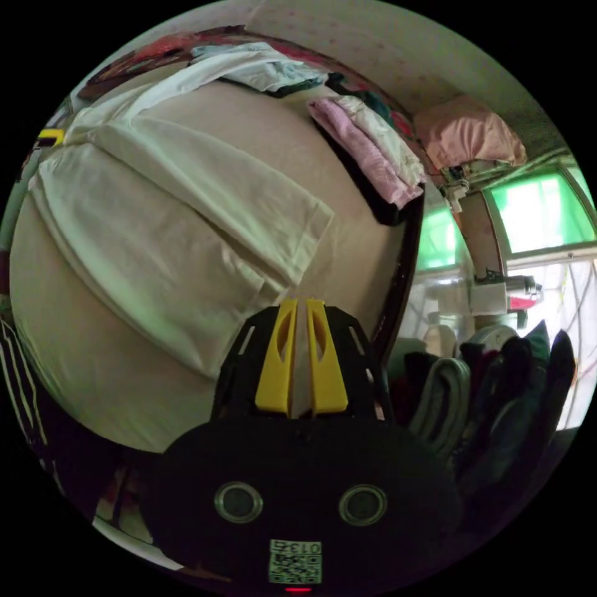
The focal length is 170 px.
> What's the distance to the spot at (x=193, y=398) from the camera position? Round it.
16 centimeters
> What depth does the camera see the spot at (x=271, y=237) at? Round it.
20 centimeters
> Tell me the distance from the viewpoint to the spot at (x=320, y=288). Round it.
23 centimeters
> Along the viewing direction, how far away is the spot at (x=153, y=249)? Round it.
14 centimeters
> The spot at (x=166, y=360) vs the spot at (x=306, y=190): is the first one farther from the camera? (Y/N)
N
